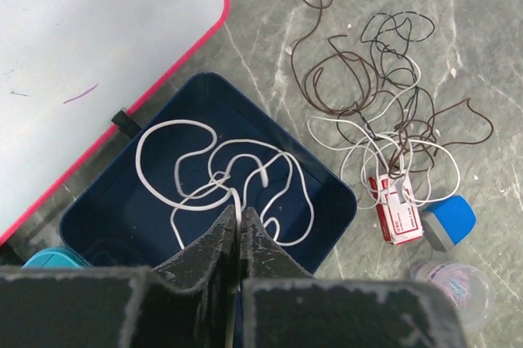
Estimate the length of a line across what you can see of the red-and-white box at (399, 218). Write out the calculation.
True span: about 6.8 cm
Edge pixels: (388, 176), (405, 242)
Span in pixels = sqrt((405 - 388)^2 + (242 - 176)^2) = 68 px
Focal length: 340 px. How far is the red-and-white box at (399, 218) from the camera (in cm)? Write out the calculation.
Depth = focal length * true span / span in pixels = 340 * 6.8 / 68 = 34.0 cm
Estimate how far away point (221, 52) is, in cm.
35.1
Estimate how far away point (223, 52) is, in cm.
35.1
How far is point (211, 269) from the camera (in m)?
0.08
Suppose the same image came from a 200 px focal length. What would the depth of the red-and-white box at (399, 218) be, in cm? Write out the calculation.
Depth = focal length * true span / span in pixels = 200 * 6.8 / 68 = 20.0 cm
